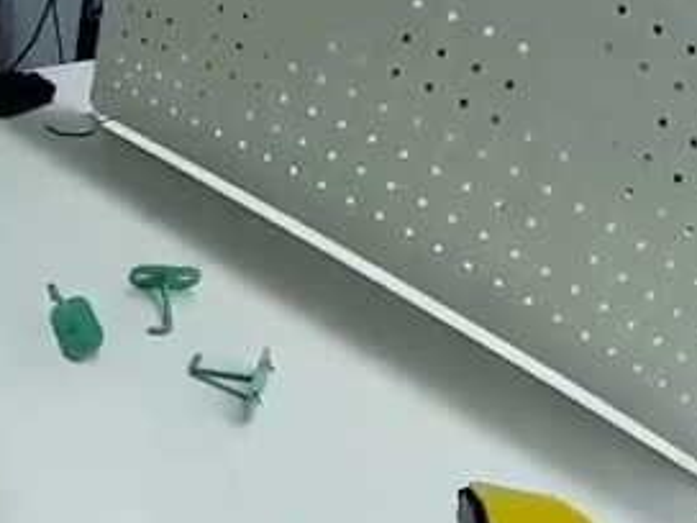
- Euclidean distance the green hook located at (x=165, y=288) to the grey hook located at (x=237, y=378): 8 cm
- distance from the point at (x=275, y=242) to the point at (x=37, y=16): 216 cm
- 3D dist the point at (x=531, y=206) to the point at (x=347, y=93): 15 cm
- the grey hook located at (x=237, y=378) distance to camera: 28 cm
